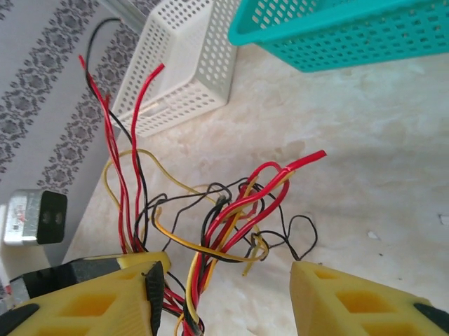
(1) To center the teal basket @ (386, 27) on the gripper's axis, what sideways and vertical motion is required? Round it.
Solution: Right: 13 centimeters; up: 8 centimeters.
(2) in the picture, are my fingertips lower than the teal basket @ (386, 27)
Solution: Yes.
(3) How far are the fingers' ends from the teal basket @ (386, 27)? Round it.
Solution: 24 centimeters.
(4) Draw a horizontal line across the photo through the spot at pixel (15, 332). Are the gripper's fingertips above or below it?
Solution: Above.
